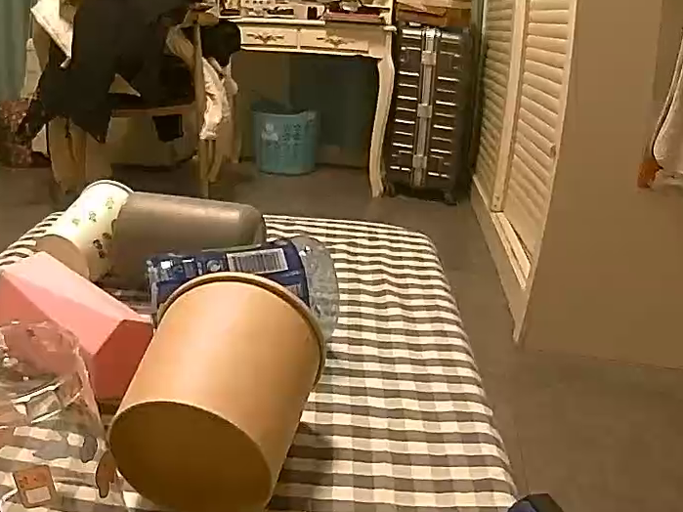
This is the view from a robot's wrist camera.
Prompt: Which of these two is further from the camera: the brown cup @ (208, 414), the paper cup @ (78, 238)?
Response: The paper cup.

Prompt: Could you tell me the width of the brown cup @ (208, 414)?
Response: Approx. 7.2 centimeters.

